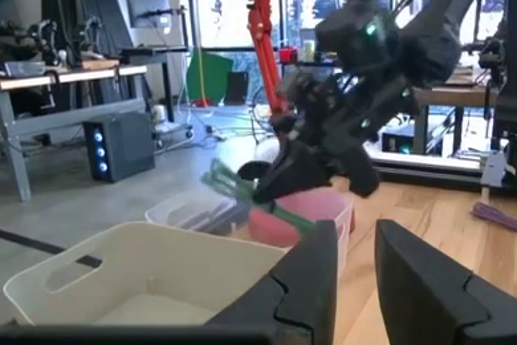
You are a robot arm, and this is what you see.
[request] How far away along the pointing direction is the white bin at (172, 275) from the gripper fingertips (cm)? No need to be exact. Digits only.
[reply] 26
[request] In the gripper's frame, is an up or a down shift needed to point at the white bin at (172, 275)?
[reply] down
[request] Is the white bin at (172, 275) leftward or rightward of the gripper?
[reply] left
